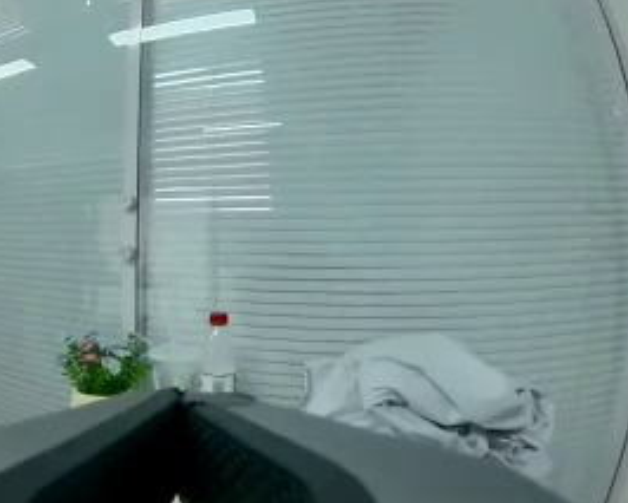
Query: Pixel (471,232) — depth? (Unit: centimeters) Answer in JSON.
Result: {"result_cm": 68.5}
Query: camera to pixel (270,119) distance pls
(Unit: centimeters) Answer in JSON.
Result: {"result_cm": 66.8}
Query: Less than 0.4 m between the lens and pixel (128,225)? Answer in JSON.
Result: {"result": false}
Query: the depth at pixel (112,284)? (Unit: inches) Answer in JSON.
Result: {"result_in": 25.8}
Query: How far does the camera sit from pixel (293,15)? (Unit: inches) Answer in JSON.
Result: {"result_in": 26.2}
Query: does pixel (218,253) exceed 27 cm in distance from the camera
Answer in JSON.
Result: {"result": true}
